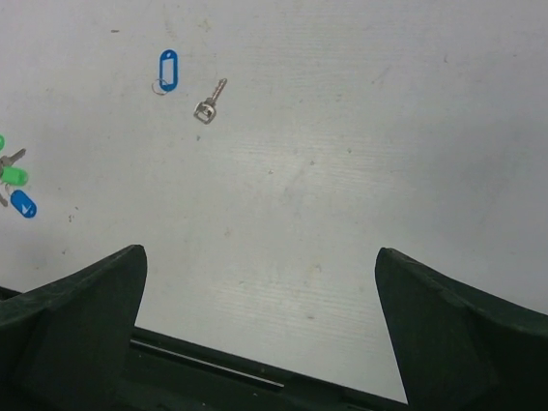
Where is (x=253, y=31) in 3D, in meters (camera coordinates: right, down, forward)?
(-0.022, -0.185, 0.404)

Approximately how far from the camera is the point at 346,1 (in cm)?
37.5

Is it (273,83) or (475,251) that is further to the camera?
(273,83)

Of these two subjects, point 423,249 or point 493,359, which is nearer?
point 493,359

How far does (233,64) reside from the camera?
40.9 cm

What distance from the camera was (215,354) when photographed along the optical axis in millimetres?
400

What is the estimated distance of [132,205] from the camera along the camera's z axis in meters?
0.440

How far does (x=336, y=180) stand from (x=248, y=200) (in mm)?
93

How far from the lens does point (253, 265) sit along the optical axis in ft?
1.281

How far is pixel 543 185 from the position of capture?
0.316 meters

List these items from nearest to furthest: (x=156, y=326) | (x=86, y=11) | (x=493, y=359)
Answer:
1. (x=493, y=359)
2. (x=156, y=326)
3. (x=86, y=11)

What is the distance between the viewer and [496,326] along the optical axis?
0.244 ft

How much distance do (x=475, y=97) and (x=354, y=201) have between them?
0.139m

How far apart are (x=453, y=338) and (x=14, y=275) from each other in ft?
1.849

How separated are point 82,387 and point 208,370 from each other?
0.331 m

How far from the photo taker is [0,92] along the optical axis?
51.9 centimetres

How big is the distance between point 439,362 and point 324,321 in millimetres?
277

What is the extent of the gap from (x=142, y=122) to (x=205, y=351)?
268mm

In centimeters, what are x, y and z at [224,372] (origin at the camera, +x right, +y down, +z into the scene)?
(-5.2, 17.5, 39.5)

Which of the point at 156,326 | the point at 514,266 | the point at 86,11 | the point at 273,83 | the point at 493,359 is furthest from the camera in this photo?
the point at 86,11

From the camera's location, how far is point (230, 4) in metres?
0.414

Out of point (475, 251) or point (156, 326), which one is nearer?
point (475, 251)

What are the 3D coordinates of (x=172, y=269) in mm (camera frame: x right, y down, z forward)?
(-113, 71, 420)
